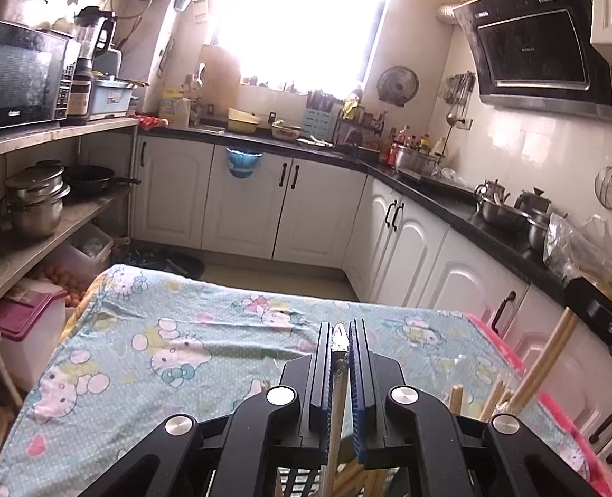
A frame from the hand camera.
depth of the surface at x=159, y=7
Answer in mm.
1366 millimetres from the camera.

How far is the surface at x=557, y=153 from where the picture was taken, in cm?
The surface at x=557, y=153 sits about 104.6 centimetres away.

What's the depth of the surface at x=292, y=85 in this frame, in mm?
About 2008 millimetres from the camera.

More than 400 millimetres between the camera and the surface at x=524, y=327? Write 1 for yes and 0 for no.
1

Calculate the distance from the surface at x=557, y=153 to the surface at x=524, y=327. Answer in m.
Just about 0.939 metres.

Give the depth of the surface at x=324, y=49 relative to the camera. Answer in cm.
Somewhere near 197.9 centimetres.

